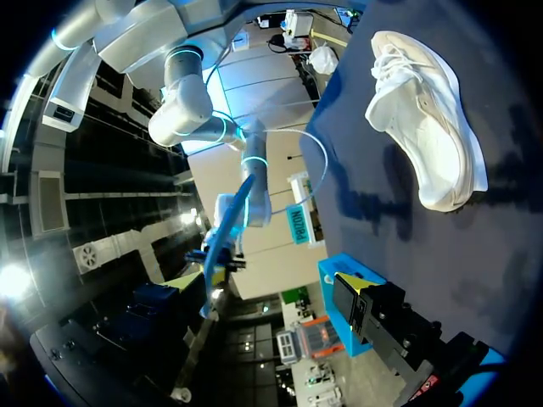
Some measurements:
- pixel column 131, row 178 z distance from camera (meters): 4.28
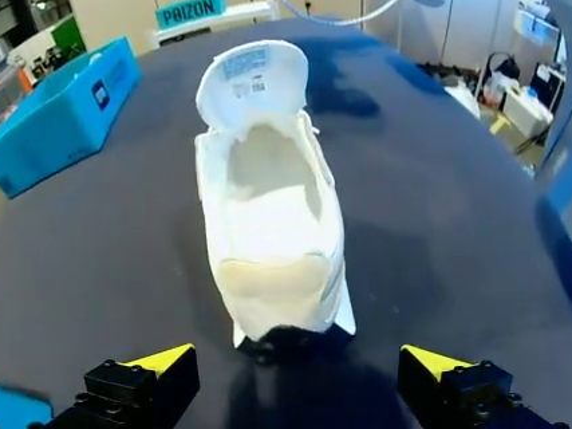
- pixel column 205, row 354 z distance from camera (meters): 0.20
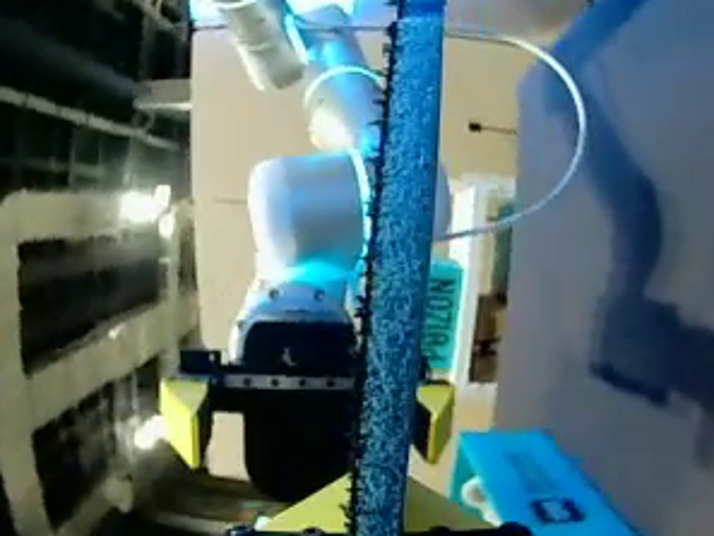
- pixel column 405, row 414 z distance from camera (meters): 0.07
